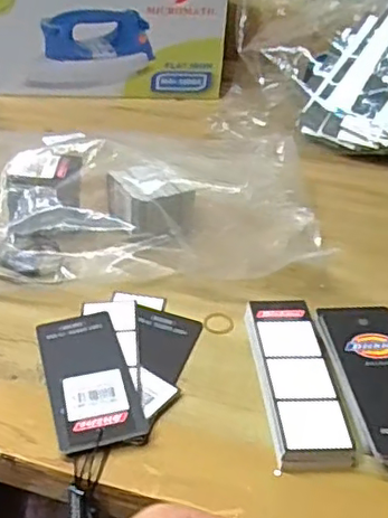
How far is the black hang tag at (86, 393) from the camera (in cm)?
39.4
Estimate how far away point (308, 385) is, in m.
0.382
